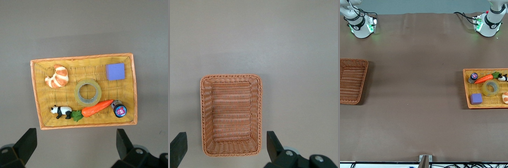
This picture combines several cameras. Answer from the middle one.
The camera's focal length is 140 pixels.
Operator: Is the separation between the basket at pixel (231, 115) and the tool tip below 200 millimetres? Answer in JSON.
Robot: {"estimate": false}
